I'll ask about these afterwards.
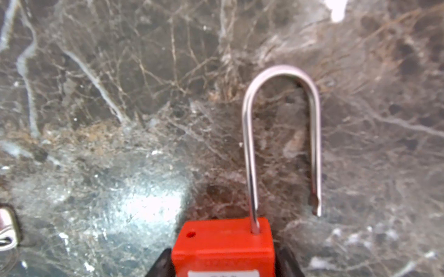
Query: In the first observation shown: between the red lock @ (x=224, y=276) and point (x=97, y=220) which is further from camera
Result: point (x=97, y=220)
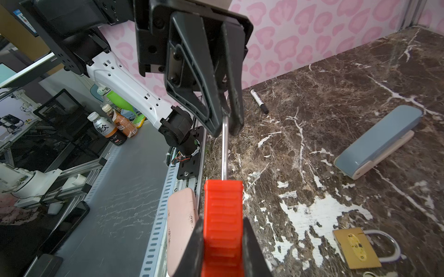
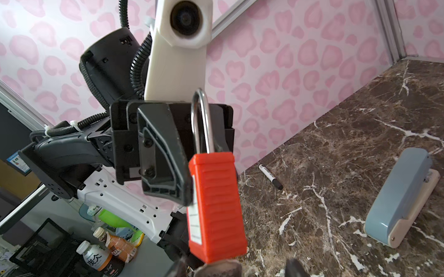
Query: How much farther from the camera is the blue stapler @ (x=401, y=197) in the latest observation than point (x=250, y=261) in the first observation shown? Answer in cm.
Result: 21.3 cm
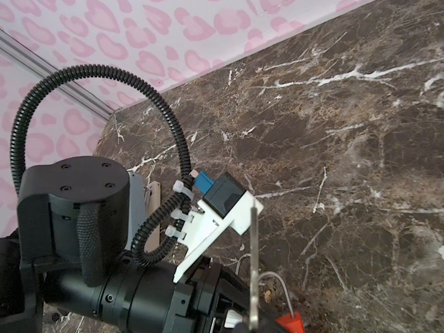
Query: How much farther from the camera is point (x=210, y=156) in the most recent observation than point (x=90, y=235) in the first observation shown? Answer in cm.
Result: 40.2 cm
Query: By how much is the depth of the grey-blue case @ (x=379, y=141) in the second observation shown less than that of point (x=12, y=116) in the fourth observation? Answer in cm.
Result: 53.6 cm
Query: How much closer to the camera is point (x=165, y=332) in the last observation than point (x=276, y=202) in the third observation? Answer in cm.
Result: 31.0 cm
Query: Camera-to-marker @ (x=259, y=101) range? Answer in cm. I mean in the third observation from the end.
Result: 53.2 cm
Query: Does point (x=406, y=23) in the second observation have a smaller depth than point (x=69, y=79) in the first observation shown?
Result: no
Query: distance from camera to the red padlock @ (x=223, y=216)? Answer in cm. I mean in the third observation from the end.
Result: 7.7 cm
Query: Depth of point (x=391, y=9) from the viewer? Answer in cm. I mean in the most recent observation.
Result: 38.4 cm
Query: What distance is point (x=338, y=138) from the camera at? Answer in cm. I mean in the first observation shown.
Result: 8.0 cm
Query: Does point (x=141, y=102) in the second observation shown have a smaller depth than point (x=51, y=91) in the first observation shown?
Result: no
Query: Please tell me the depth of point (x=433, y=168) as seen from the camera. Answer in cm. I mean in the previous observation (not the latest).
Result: 33.7 cm
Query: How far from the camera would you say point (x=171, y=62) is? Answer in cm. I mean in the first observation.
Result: 8.0 cm
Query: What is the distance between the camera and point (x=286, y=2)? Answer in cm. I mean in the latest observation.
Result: 50.0 cm
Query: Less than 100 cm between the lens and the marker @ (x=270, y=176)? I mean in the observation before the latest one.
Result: yes
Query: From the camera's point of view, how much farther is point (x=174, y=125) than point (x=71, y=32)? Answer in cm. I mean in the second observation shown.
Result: 13.4 cm
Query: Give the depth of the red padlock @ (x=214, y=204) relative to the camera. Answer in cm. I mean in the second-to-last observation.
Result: 9.2 cm
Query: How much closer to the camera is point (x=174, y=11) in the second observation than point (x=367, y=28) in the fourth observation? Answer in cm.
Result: 29.3 cm
